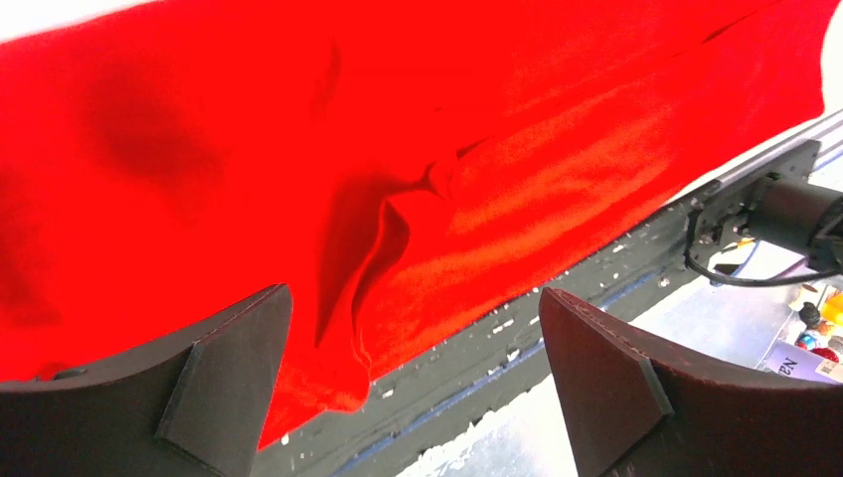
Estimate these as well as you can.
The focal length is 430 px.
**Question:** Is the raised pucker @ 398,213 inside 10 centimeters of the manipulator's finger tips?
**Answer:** Yes

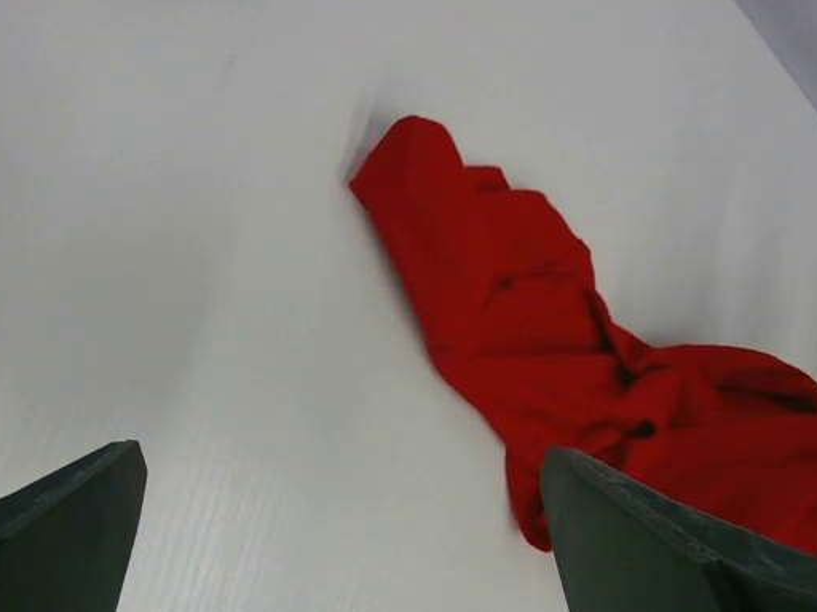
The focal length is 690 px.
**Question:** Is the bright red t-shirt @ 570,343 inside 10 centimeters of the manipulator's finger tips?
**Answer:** No

